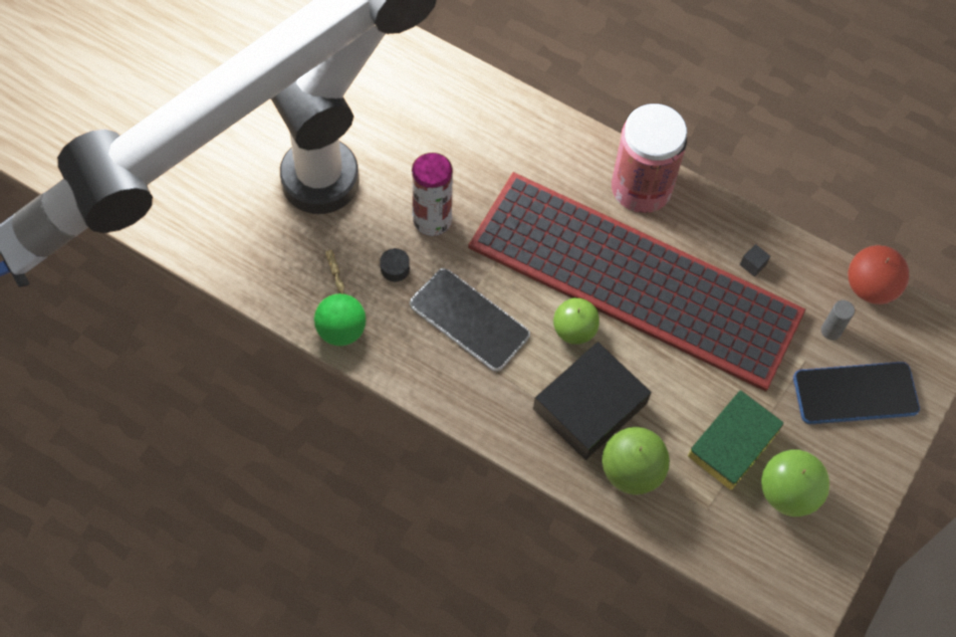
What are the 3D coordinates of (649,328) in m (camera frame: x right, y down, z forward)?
(0.223, 0.014, 1.827)

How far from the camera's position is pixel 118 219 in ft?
5.319

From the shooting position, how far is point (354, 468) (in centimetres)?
272.0

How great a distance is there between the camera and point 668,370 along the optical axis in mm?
1817

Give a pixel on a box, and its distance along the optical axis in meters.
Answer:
[592,400], 1.752 meters

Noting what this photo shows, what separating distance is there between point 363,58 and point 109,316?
1.354m

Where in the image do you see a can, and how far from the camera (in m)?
[432,193], 1.787 m

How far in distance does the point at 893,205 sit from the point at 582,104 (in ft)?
2.308

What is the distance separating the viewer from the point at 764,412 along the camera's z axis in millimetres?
1766

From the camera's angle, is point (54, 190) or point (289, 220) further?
point (289, 220)

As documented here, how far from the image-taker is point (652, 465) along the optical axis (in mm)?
1687

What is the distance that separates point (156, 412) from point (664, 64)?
134.6 centimetres

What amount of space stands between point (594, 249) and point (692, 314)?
0.513ft

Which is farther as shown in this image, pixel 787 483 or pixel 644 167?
pixel 644 167

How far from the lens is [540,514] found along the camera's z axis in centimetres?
269.1

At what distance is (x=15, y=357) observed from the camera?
2.799m

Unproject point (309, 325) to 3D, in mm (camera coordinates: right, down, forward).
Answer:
(-220, 10, 1831)

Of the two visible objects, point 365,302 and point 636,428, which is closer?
point 636,428

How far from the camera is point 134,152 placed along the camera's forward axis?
1.594m
